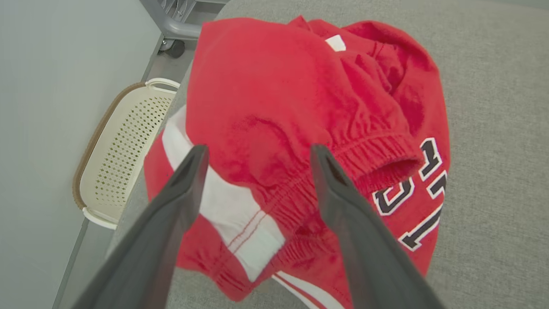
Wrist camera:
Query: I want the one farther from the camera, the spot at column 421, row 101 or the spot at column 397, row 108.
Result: the spot at column 421, row 101
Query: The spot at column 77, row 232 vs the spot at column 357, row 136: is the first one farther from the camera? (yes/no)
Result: yes
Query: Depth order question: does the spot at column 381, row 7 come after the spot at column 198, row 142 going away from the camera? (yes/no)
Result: yes
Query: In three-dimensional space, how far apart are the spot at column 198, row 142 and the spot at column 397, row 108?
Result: 109 mm
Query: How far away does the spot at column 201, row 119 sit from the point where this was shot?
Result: 140 mm
